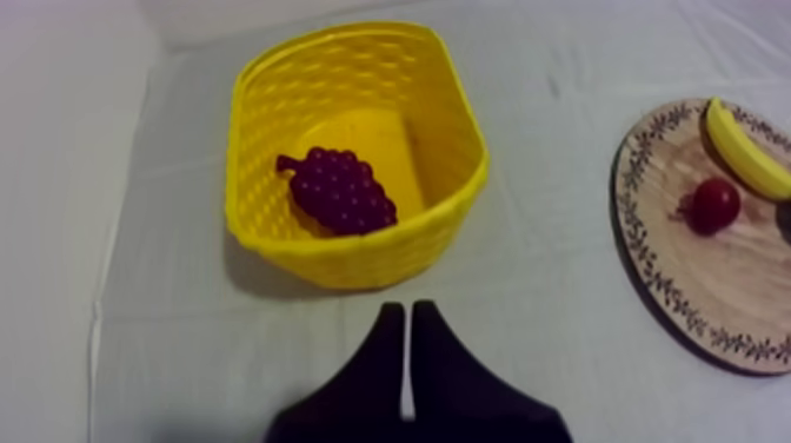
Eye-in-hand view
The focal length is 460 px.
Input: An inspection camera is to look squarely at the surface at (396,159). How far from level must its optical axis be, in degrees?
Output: 89
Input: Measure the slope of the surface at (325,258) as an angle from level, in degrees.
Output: 87
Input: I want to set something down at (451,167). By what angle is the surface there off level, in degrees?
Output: 78
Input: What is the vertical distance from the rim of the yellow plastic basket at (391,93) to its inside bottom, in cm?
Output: 11.4
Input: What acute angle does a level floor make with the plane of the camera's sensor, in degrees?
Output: 30
